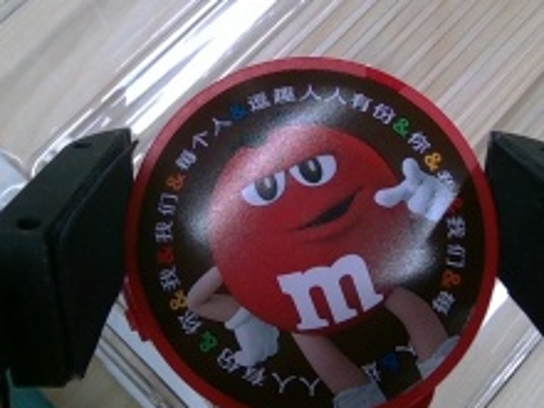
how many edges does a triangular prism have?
Nine edges.

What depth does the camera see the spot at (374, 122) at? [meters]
0.085 m

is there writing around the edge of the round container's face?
Yes, Chinese characters and ampersands.

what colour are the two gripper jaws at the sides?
Both gripper jaws are black.

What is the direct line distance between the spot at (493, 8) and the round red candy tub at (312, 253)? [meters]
0.194 m

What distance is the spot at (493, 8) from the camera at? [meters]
0.228 m

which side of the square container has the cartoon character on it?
The container with the cartoon character is round, not square.

